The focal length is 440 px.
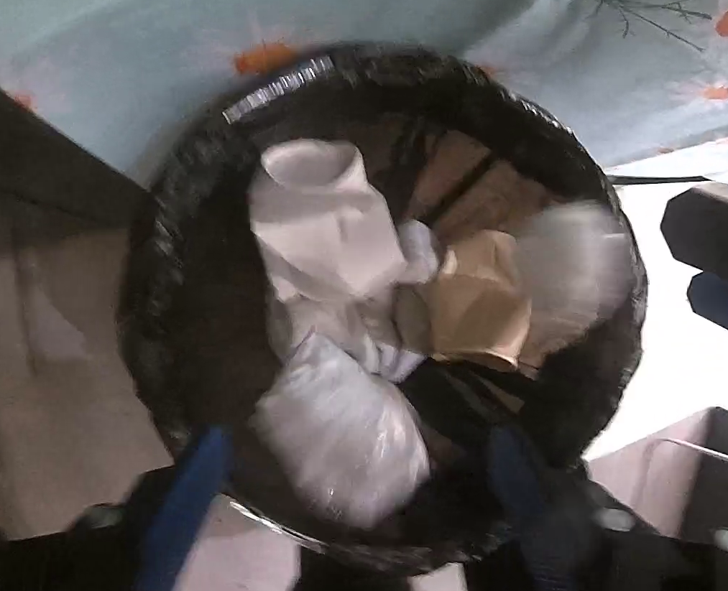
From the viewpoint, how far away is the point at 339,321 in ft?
0.861

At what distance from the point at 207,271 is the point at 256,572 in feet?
2.613

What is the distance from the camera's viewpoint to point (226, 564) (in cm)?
72.7

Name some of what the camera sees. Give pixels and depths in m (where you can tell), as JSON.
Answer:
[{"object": "trash bin", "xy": [380, 304], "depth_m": 0.273}, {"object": "white wrapper", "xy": [324, 225], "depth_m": 0.228}, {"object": "crumpled clear plastic bag", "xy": [346, 433]}]

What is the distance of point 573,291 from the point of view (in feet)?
0.789

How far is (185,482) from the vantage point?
0.087m

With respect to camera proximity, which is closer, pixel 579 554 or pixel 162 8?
pixel 579 554

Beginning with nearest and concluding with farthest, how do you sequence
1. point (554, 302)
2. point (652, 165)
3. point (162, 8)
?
point (162, 8) → point (554, 302) → point (652, 165)

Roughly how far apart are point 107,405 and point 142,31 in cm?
69.5

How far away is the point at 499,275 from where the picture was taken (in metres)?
0.258

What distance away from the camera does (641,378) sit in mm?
894

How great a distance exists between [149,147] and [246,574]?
2.766ft

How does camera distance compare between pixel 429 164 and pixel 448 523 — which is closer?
pixel 448 523

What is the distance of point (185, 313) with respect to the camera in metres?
0.180

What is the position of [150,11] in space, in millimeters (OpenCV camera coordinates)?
(-60, -81, 96)

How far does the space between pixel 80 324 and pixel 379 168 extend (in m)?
0.607

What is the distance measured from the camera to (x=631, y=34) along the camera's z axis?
127 mm

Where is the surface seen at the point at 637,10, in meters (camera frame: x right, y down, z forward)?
(0.096, -0.102, 0.110)
